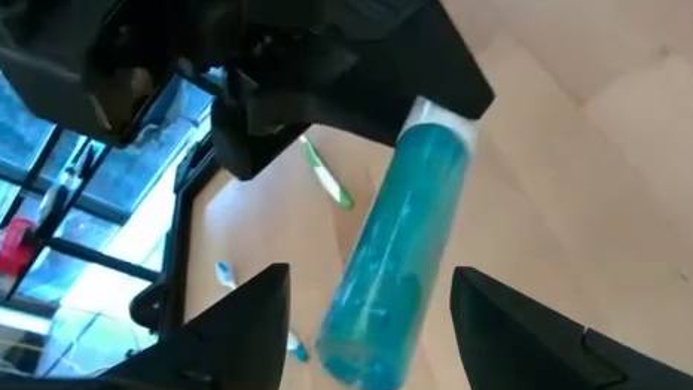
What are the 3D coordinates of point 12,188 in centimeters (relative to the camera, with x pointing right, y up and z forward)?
(-258.5, 5.2, 358.7)

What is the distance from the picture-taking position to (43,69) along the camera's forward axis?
0.128 meters

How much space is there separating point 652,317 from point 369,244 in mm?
154

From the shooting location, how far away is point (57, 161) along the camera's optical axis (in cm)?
352.9

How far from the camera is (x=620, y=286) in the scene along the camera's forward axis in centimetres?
21.4

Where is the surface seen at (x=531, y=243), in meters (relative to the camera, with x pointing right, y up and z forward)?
(0.096, -0.025, 0.255)

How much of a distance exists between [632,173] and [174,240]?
524mm

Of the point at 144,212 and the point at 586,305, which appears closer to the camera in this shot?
the point at 586,305

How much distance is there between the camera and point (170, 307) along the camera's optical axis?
538 millimetres

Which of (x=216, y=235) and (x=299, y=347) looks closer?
(x=299, y=347)

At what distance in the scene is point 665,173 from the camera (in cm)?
22.1

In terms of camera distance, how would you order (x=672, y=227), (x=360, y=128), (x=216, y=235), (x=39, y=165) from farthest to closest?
(x=39, y=165) → (x=216, y=235) → (x=672, y=227) → (x=360, y=128)

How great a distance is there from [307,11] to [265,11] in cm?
1.2

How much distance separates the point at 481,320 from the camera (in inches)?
3.55

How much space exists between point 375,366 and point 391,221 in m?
0.033

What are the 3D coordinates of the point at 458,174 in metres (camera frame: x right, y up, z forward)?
(0.030, 0.005, 0.130)

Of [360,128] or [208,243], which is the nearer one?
[360,128]

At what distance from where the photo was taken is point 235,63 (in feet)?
0.600

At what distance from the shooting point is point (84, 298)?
4.193 m

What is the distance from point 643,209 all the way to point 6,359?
538.1cm

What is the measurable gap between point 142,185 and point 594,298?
3834 millimetres

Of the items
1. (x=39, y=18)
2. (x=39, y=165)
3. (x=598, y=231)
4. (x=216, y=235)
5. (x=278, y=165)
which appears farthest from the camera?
(x=39, y=165)

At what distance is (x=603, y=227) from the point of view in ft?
0.758
